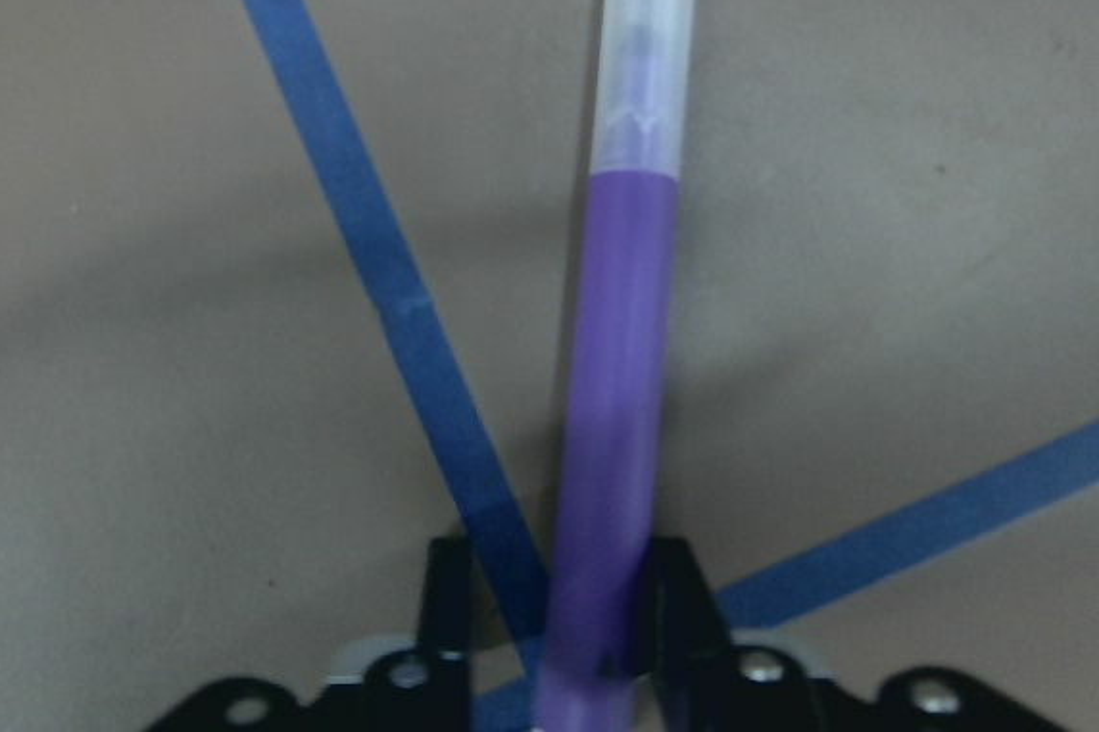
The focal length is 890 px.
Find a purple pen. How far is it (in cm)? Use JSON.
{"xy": [585, 692], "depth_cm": 14.1}
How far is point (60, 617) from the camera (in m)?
0.15
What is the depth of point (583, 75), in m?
0.16
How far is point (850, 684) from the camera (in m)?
0.15
